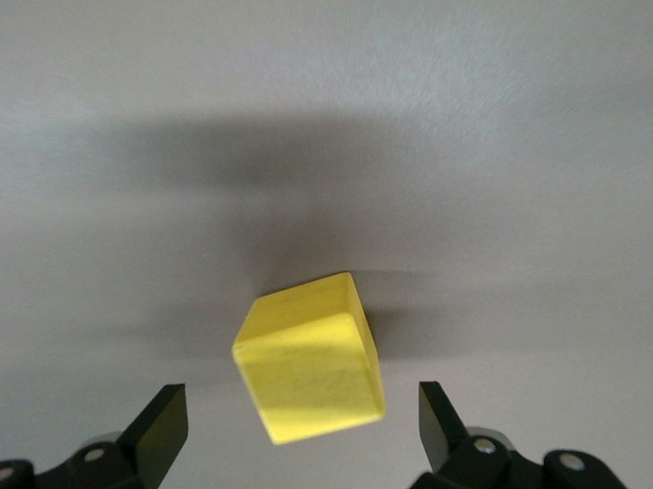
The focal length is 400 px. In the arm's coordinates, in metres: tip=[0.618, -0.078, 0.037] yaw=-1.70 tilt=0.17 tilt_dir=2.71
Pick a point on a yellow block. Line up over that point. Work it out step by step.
Yellow block: at (311, 372)
Going straight down, the gripper lands at: (303, 389)
Error right in the image ≈ 0.004 m
Error up in the image ≈ 0.013 m
Image right, in the arm's axes = (cos(yaw), sin(yaw)) = (cos(-1.70), sin(-1.70)) = (-0.129, -0.992)
Image up, in the arm's axes = (-sin(yaw), cos(yaw)) = (0.992, -0.129)
Move = error right × image right + error up × image up = 0.004 × (-0.129, -0.992) + 0.013 × (0.992, -0.129) = (0.012, -0.006) m
New position = tip + move = (0.618, -0.078) + (0.012, -0.006) = (0.630, -0.084) m
Distance to move = √(0.012² + (-0.006)²) = 0.013 m
Lined up before moving (within 0.02 m)? 0.013 < 0.02, so yes
